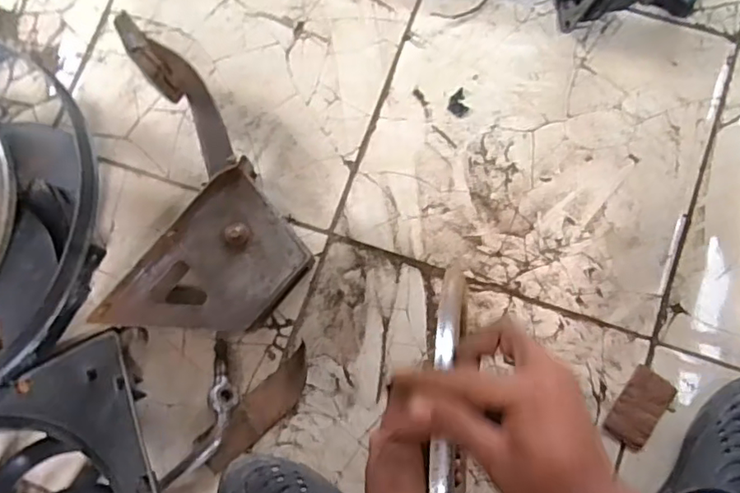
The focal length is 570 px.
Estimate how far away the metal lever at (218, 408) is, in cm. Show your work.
Opposite edges: (224, 337), (163, 491)
Physical span: about 19.8 cm
Span in pixels = sqrt((224 - 163)^2 + (491 - 337)^2) = 166 px
Depth = focal length * physical span / span in pixels = 570 * 19.8 / 166 = 68.0 cm
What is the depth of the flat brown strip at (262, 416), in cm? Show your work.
Opposite edges: (207, 463), (307, 371)
Physical span: about 16.4 cm
Span in pixels = sqrt((307 - 207)^2 + (463 - 371)^2) = 136 px
Depth = focal length * physical span / span in pixels = 570 * 16.4 / 136 = 68.7 cm
